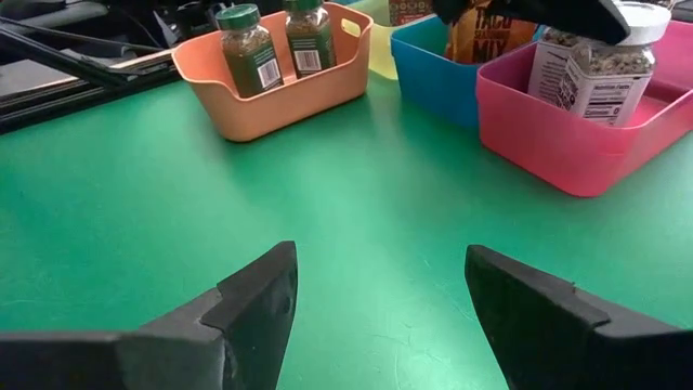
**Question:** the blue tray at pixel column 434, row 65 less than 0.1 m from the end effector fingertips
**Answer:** no

